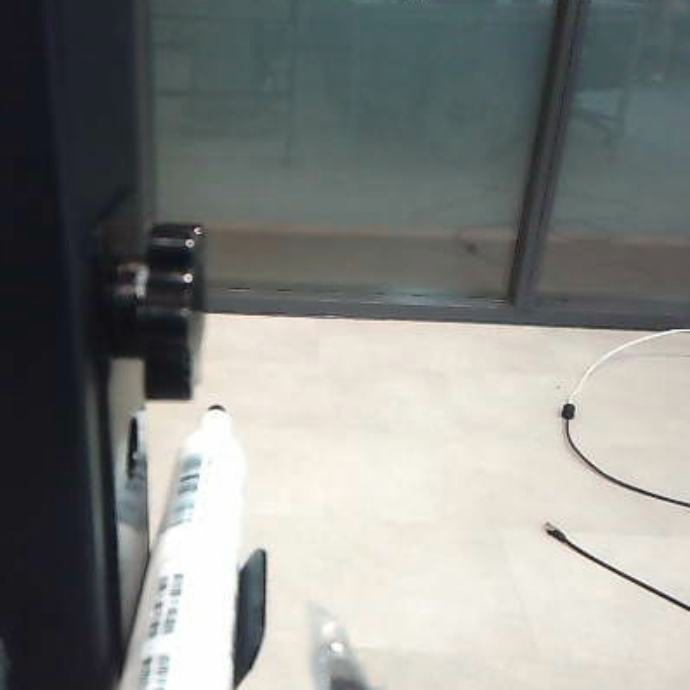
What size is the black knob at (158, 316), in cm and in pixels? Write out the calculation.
Physical size ≈ 2.1 cm
Edge pixels: (158, 224), (158, 397)
Size in pixels = 397 - 224 = 173 px
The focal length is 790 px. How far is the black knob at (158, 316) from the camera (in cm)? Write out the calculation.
Distance from the camera = focal length × physical size / size in pixels = 790 × 2.1 / 173 = 9.6 cm
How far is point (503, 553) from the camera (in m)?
1.37
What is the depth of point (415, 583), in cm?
129.8
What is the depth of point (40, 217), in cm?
7.5
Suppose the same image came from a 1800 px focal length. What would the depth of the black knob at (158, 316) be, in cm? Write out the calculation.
Distance from the camera = focal length × physical size / size in pixels = 1800 × 2.1 / 173 = 21.8 cm
